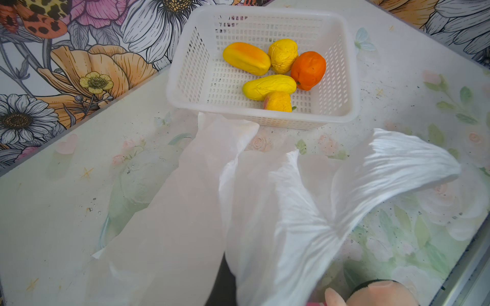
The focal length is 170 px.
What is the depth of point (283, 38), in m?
0.432
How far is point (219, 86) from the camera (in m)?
0.450
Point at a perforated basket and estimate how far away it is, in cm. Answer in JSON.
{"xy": [206, 82], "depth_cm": 44.9}
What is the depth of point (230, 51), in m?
0.432
